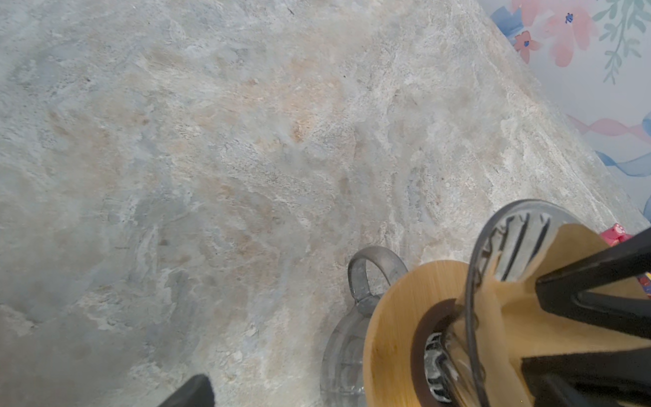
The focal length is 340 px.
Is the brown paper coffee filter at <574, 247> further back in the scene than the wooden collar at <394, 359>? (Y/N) N.
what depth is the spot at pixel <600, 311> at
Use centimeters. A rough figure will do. 12 centimeters.
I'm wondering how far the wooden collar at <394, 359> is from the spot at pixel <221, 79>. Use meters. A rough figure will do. 0.27 meters.
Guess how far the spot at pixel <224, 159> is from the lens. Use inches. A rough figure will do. 12 inches.
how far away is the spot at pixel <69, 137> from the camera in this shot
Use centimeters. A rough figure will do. 27 centimeters.
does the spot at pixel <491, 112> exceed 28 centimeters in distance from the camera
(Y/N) Y.
